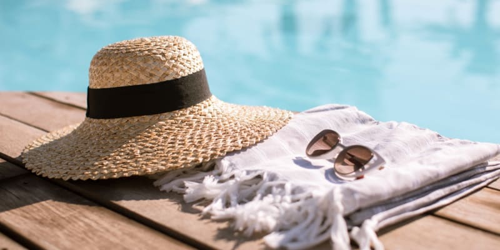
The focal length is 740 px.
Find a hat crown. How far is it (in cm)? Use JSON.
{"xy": [144, 62], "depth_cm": 116.6}
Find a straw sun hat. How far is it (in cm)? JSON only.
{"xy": [149, 117], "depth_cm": 118.0}
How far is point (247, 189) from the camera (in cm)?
105.8
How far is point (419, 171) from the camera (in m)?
1.026
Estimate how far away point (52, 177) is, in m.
1.130
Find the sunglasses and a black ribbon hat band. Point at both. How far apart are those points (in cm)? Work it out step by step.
Sunglasses: pixel (344, 155), depth: about 107.0 cm
Black ribbon hat band: pixel (147, 97), depth: about 117.1 cm
Gap across the image: about 31.1 cm
Depth gap = 117.1 - 107.0 = 10.1 cm
Distance = sqrt(gap across the image^2 + depth gap^2) = sqrt(31.1^2 + 10.1^2) = 32.7 cm
